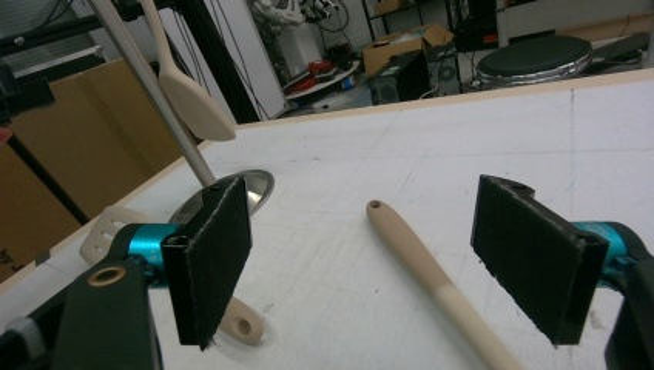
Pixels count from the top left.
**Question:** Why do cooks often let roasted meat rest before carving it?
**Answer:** Resting helps the meat hold on to more of its juices when it is cut.

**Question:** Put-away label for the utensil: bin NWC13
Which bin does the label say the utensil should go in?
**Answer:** Bin NWC13

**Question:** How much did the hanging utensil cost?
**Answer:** The photo can't tell me that.

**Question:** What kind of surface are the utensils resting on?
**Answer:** They are lying on a white tabletop with scuffs and faint lines on it.

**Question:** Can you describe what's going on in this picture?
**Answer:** Two black gripper jaws with shiny blue parts reach in over a white tabletop where some tan kitchen utensils lie. A metal stand with a round base holds another utensil hanging from it. Behind the table there is a cluttered room with boxes, equipment and a round dark-topped seat or stool.

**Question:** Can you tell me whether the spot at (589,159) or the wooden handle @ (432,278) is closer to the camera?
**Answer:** the wooden handle @ (432,278)

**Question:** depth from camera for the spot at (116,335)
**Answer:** 1.8 inches

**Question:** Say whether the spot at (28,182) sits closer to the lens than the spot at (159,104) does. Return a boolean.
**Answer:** false

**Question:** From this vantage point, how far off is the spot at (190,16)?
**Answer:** 53.8 inches

